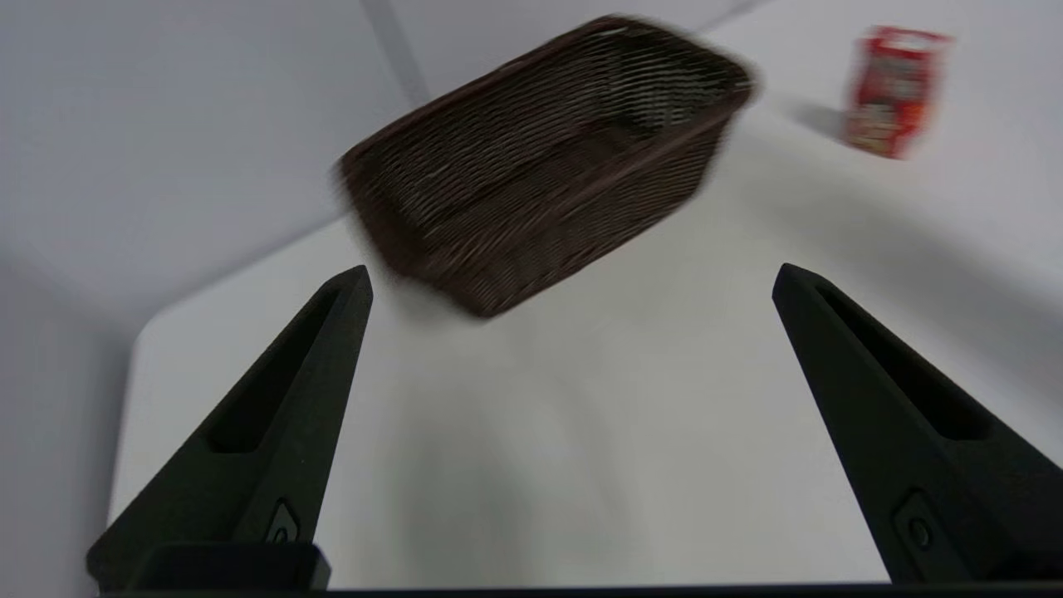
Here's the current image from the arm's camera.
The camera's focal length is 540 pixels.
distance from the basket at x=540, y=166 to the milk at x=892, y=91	29 centimeters
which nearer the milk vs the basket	the milk
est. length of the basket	29 centimeters
